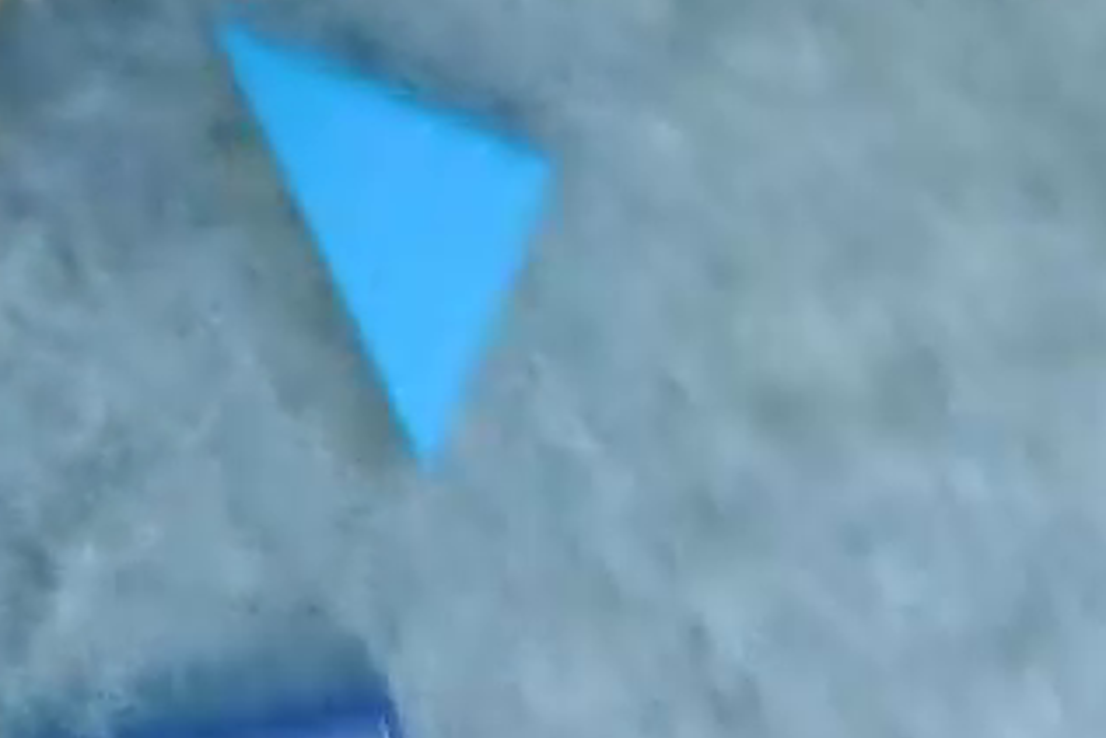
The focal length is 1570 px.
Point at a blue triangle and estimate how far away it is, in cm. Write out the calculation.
Location: (421, 201)
Opposite edges: (320, 246), (526, 148)
Size in the image = √((526 - 320)² + (246 - 148)²) = 228 px
Actual size ≈ 2.2 cm
Depth = focal length × actual size / size in the image = 1570 × 2.2 / 228 = 15.1 cm
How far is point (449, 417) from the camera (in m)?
0.174
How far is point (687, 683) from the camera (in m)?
0.186
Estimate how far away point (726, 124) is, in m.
0.162
